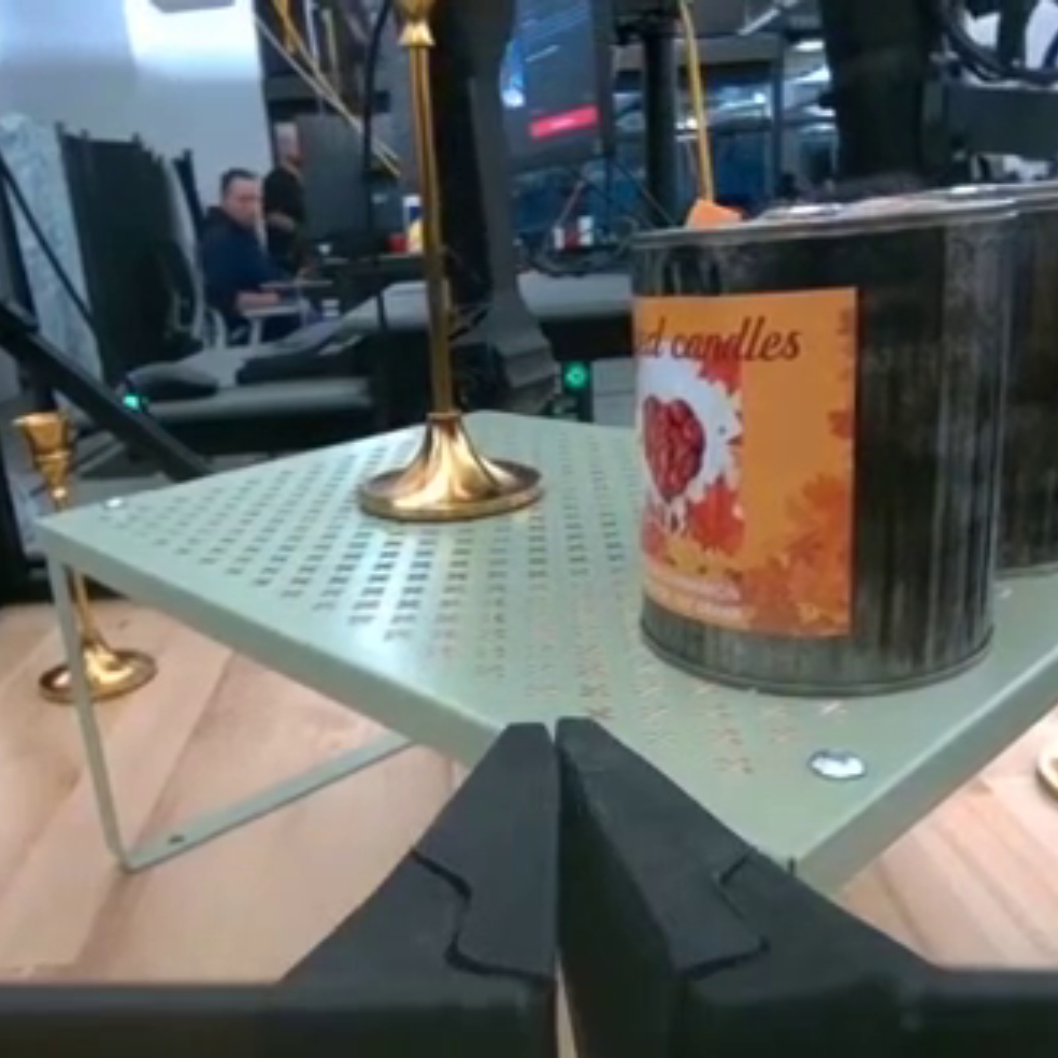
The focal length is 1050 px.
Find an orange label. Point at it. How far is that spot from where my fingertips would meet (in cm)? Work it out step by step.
Where the fingertips would meet: at (562, 770), depth ≈ 10.9 cm
Orange label: at (743, 359), depth ≈ 19.2 cm
Forward = object depth − fingertip depth = 19.2 − 10.9 = 8.3 cm
Right of the fingertips ≈ 4.1 cm
Down from the fingertips ≈ -6.1 cm
Straight-line distance = √(forward² + right² + down²) = √(8.3² + 4.1² + (-6.1)²) = 11.1 cm
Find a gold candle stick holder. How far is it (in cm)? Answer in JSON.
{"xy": [456, 485], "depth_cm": 35.5}
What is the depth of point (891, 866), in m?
0.403
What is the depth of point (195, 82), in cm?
389.6
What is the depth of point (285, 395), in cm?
119.0
